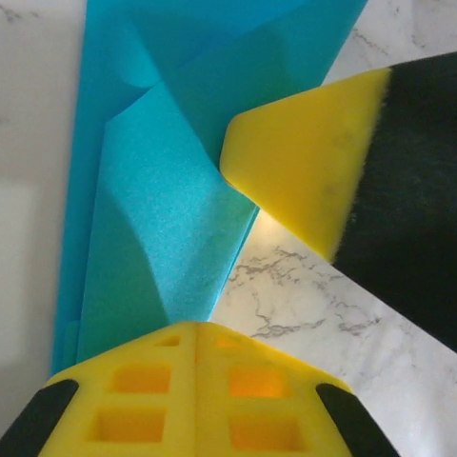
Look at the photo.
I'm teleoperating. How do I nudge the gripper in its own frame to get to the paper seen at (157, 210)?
0.009 m to the left; 0.034 m up; 0.007 m forward.
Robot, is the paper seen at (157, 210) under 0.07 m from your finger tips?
Yes.
